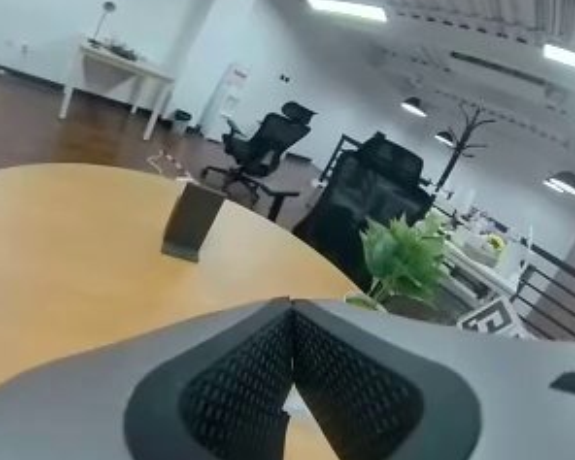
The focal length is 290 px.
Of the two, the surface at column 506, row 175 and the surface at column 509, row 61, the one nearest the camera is the surface at column 509, row 61.
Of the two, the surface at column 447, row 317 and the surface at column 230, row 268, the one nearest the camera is the surface at column 230, row 268.
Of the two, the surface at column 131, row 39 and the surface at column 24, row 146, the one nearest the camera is the surface at column 24, row 146.
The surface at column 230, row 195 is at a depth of 2.9 m.
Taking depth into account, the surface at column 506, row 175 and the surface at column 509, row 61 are 2.2 m apart.
